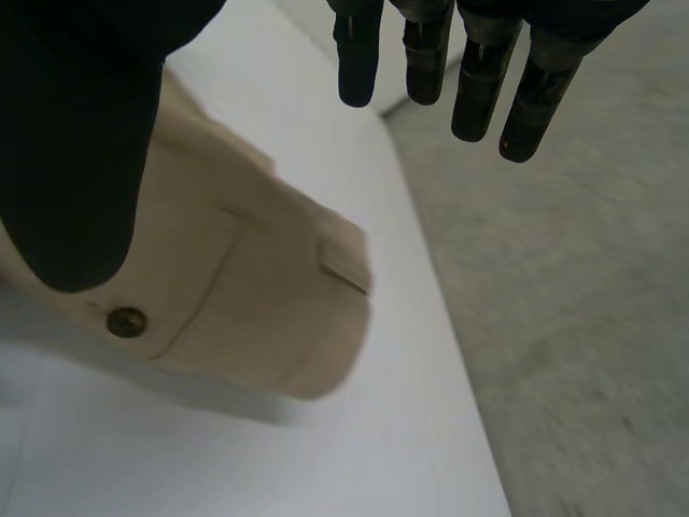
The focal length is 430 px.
closer to camera (the surface at x=314, y=86 vs the surface at x=75, y=381) ... the surface at x=75, y=381
the surface at x=325, y=54–the surface at x=462, y=250 distance ... 442 mm
the surface at x=75, y=381 to the surface at x=48, y=307 straight line ... 41 mm
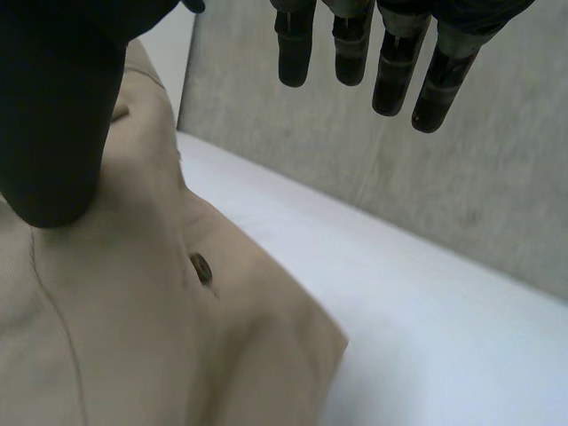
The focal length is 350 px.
closer to camera (the surface at x=334, y=148 vs the surface at x=491, y=54) ... the surface at x=491, y=54
the surface at x=418, y=174–the surface at x=491, y=54 distance ... 223 mm
the surface at x=216, y=33 to the surface at x=412, y=229 straight line ... 676 mm
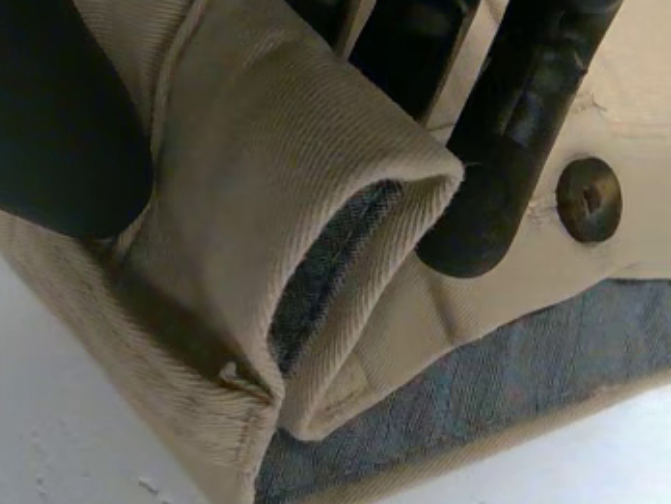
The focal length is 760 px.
closer to camera (the surface at x=105, y=493 vs the surface at x=616, y=464) ... the surface at x=105, y=493
the surface at x=633, y=414–the surface at x=400, y=356 distance ... 60 mm
the surface at x=560, y=290 to the surface at x=80, y=454 straight line ... 103 mm
